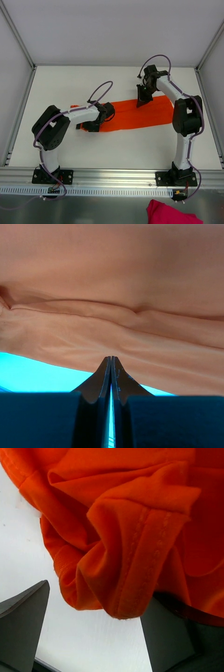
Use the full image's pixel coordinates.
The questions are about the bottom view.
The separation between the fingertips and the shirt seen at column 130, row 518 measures 0.085 m.
